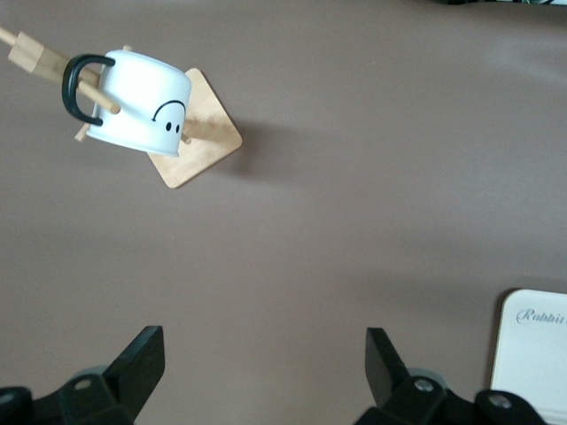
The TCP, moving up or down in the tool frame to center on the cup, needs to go 7 inches up.
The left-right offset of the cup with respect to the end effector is 5 inches left.
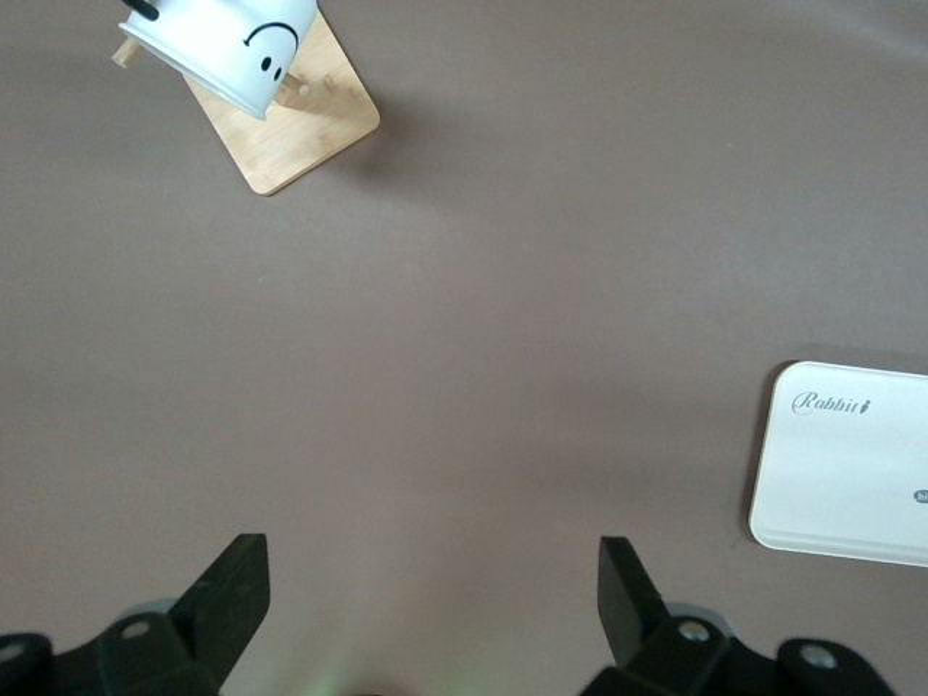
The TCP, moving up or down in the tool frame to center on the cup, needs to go 9 inches up.
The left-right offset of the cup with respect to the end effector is 5 inches left.
